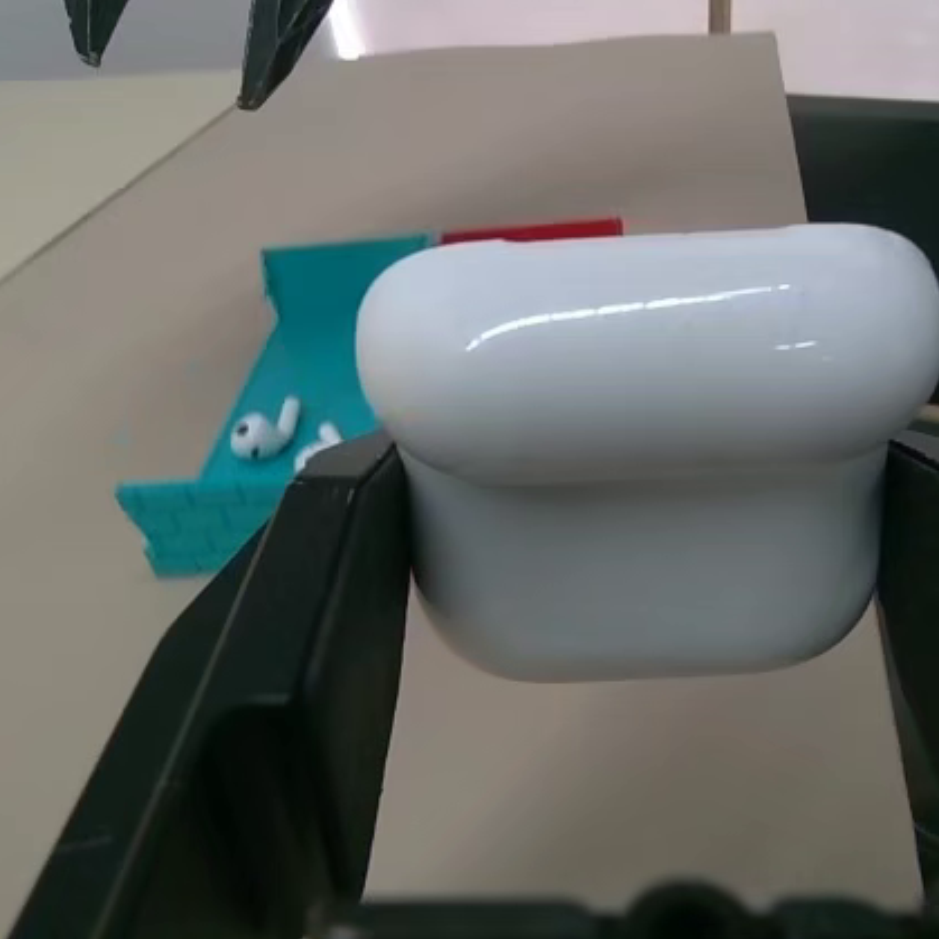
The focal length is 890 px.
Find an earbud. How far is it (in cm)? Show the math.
Pixel: (256, 438)
Edges: (232, 447), (296, 420)
Apparent size = sqrt((296 - 232)^2 + (447 - 420)^2) = 69 px
Physical size ≈ 2.2 cm
Distance = focal length * physical size / apparent size = 890 * 2.2 / 69 = 28.4 cm
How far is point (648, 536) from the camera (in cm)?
8.7
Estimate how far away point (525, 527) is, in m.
0.09
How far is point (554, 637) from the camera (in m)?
0.09
